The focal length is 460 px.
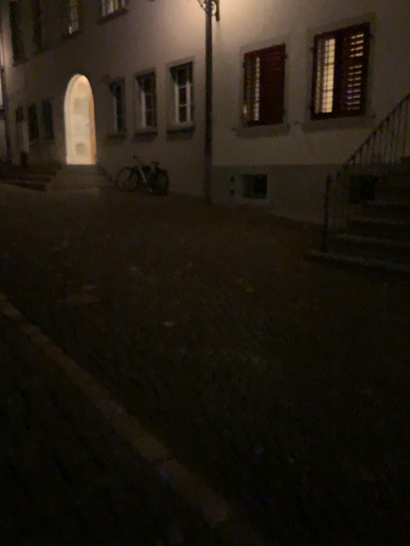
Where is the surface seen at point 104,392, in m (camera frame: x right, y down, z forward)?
(-0.59, 0.75, 2.73)

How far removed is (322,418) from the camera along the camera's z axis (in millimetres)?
2588

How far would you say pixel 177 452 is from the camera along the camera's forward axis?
2.25 m

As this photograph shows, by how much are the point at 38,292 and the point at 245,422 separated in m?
2.69

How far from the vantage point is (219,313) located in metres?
4.03

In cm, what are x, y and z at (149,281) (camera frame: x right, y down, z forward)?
(-58, 15, 486)

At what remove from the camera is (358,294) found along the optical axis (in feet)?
15.5

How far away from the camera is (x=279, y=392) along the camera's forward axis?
9.28 feet

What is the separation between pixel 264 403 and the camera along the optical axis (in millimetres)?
2713

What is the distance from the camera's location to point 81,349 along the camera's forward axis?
3.25 meters

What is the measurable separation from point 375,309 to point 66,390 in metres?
2.91

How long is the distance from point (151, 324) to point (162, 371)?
0.77 metres

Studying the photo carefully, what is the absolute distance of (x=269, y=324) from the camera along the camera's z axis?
152 inches

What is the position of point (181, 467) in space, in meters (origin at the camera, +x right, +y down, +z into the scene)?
(-0.11, 0.93, 2.14)

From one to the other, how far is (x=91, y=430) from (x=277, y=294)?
268cm

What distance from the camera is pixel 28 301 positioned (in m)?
4.17
